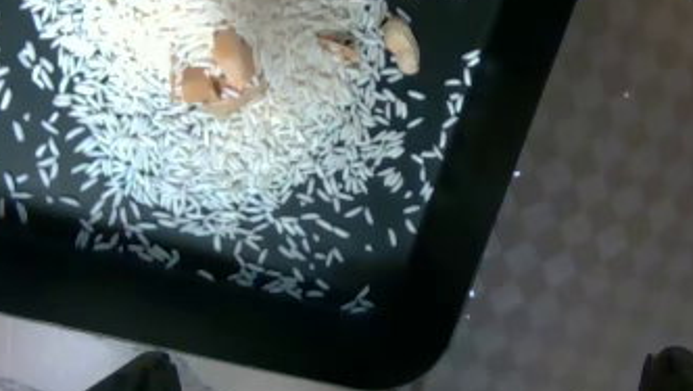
Guess how far the brown serving tray at (652, 187) is from the lens. Reply in plain English. Answer: The distance from the camera to the brown serving tray at (652, 187) is 27 cm.
In this picture, how far from the camera is the spot at pixel (30, 260)? Reply in plain English. Answer: The spot at pixel (30, 260) has a depth from the camera of 23 cm.
Tell me: the spot at pixel (99, 132) or the spot at pixel (145, 387), which is nearer the camera? Reply in plain English. Answer: Between the spot at pixel (145, 387) and the spot at pixel (99, 132), the nearer to the camera turns out to be the spot at pixel (145, 387).
What's the camera's distance to the spot at pixel (408, 178)? Reply in plain English. Answer: The distance from the camera to the spot at pixel (408, 178) is 25 cm.
Tell me the distance from the viewpoint to the spot at pixel (163, 59). Reply in plain English. Answer: The distance between the lens and the spot at pixel (163, 59) is 23 cm.
Tell me how far into the scene the spot at pixel (374, 268) sits, measured from the camera. Reply in plain English. Answer: Measured from the camera, the spot at pixel (374, 268) is 26 cm away.
